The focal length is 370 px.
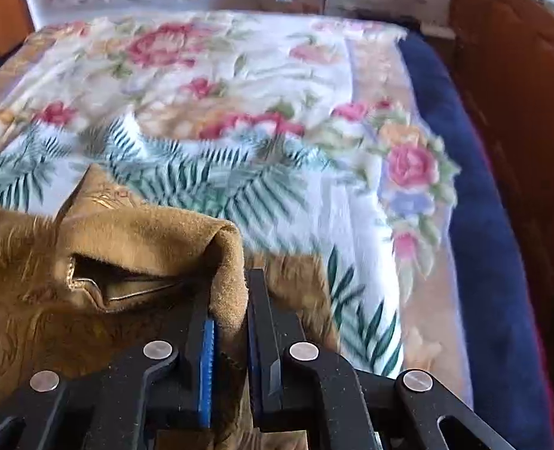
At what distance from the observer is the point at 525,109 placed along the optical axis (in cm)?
109.4

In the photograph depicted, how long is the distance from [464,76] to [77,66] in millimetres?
1630

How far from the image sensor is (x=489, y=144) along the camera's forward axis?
135.6cm

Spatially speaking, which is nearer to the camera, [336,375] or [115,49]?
[336,375]

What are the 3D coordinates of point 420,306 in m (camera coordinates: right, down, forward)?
(0.214, 0.124, 0.519)

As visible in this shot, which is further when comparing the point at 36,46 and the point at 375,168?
the point at 36,46

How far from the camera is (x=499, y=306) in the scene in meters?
0.52

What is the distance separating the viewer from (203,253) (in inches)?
4.25

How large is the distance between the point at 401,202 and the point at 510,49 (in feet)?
3.44

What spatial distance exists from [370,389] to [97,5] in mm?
2067

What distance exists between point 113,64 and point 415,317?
0.97 meters

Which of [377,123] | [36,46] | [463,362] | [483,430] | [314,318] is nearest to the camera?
[483,430]

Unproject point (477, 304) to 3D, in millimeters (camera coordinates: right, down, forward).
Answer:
(316, 131, 519)

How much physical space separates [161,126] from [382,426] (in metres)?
0.76

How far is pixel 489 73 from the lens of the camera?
130.5cm

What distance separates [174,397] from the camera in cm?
6.9

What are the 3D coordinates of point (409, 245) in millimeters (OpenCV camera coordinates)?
(218, 37, 589)

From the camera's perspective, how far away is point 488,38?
1263 mm

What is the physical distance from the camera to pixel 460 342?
48.2 centimetres

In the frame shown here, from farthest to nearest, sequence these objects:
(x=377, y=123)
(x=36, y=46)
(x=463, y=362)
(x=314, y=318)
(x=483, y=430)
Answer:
(x=36, y=46)
(x=377, y=123)
(x=463, y=362)
(x=314, y=318)
(x=483, y=430)

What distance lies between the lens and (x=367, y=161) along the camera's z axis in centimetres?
70.6

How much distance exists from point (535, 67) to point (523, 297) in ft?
3.12

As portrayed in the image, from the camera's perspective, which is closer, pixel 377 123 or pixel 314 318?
pixel 314 318
